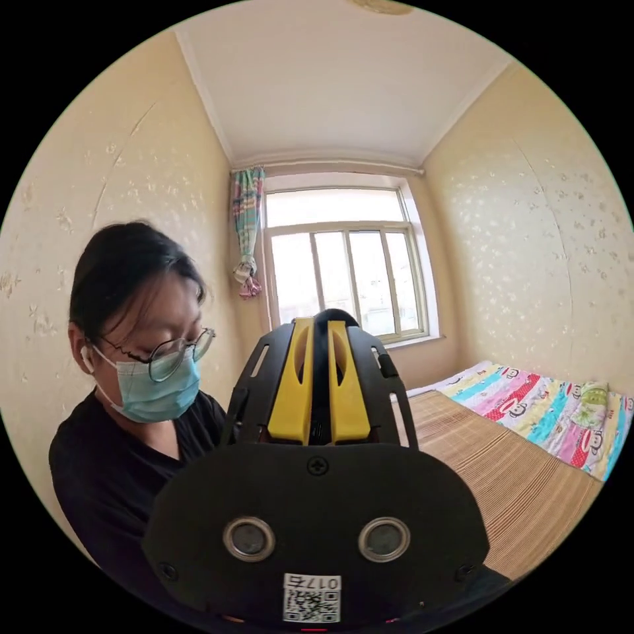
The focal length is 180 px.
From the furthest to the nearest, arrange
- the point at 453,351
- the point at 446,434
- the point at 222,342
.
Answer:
1. the point at 453,351
2. the point at 222,342
3. the point at 446,434

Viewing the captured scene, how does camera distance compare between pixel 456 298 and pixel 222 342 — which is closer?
pixel 222 342

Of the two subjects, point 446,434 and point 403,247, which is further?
point 403,247

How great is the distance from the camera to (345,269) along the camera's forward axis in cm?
220.1

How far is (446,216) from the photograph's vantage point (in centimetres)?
185.2

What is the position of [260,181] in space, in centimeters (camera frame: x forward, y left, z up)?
(177.2, 68.8, 169.7)

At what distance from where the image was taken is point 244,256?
1.745 m

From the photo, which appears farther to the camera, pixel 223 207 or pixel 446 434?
pixel 223 207

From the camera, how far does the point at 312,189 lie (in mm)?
2198

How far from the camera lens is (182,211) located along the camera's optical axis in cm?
95.0

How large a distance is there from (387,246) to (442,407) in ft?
6.550

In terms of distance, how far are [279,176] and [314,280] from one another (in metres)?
1.451

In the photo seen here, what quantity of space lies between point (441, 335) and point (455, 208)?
5.340 feet

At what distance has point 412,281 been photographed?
7.538 feet

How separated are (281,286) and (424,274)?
1.876m

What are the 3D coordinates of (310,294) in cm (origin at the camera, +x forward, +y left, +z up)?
(216.1, 8.8, 34.7)

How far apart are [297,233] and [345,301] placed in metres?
1.044

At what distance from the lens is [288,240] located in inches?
85.16

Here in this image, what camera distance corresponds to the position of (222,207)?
1655 mm

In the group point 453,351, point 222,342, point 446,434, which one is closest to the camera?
point 446,434

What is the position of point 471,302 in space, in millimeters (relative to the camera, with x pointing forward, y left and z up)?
(1748, -1834, 263)

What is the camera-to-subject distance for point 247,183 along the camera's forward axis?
5.685ft

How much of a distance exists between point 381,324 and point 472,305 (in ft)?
3.872
